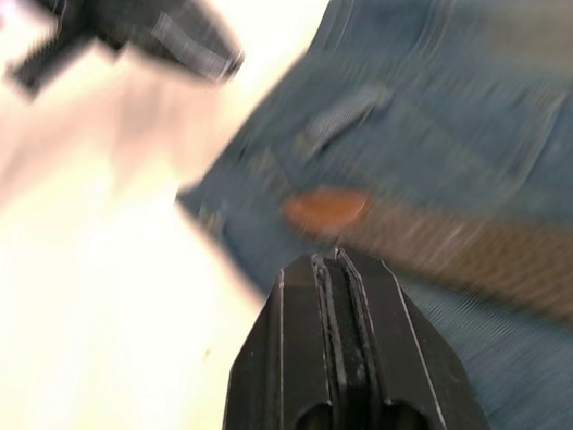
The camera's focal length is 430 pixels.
When the surface at (384, 45) and the surface at (456, 365) are compared by distance to the camera, the closer is the surface at (456, 365).
When the surface at (410, 94) and the surface at (116, 158) are compared by distance to the camera, the closer is the surface at (410, 94).
From the look of it, the surface at (411, 56) is 0.251 m from the camera.
The camera is separated from the surface at (133, 186) by 0.284 m.
The estimated depth of the surface at (365, 19) from the camera is 0.282 m.
distance from the surface at (456, 365) to the surface at (116, 158) is roughly 0.297 m
The surface at (133, 186) and the surface at (384, 45) sit about 0.185 m from each other.
